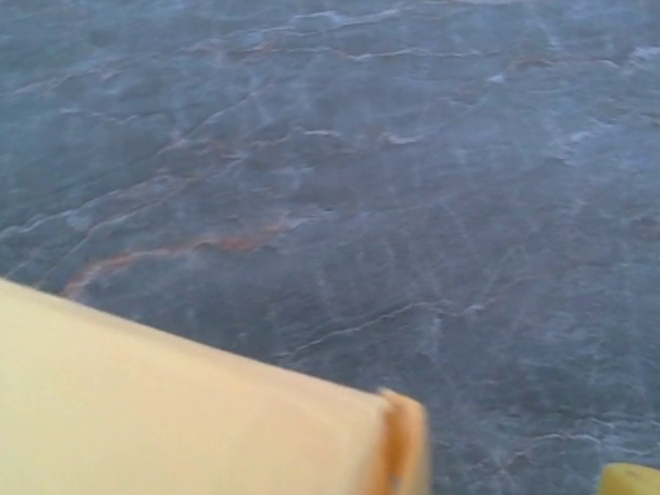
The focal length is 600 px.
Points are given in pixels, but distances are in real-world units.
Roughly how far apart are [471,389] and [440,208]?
0.062 metres

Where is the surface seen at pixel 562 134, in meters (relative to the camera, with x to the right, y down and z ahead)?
(0.081, -0.039, 0.204)

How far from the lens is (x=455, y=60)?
228mm

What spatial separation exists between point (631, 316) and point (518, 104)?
0.086 meters

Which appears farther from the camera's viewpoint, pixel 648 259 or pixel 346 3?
pixel 346 3

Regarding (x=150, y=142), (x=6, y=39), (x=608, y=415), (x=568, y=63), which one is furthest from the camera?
(x=6, y=39)

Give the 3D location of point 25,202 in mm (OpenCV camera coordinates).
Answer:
(-117, -17, 243)

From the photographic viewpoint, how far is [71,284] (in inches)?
8.76

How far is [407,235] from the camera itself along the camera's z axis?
20.1 cm

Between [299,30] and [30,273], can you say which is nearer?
[30,273]

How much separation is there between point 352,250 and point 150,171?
8.8 cm

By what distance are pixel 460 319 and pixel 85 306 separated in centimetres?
12.9

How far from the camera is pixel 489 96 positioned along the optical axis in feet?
0.714

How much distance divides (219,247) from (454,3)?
5.29 inches

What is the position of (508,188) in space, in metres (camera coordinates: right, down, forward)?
(0.060, -0.020, 0.200)

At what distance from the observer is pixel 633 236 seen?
183 millimetres

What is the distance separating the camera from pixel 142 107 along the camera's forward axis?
252 mm

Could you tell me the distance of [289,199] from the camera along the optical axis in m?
0.217

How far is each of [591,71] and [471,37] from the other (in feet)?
0.156

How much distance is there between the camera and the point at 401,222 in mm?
203

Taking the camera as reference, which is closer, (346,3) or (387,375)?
(387,375)

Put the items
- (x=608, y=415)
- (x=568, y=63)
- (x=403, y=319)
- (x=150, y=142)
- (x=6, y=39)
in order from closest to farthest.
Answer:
(x=608, y=415)
(x=403, y=319)
(x=568, y=63)
(x=150, y=142)
(x=6, y=39)

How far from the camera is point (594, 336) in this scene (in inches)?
6.78
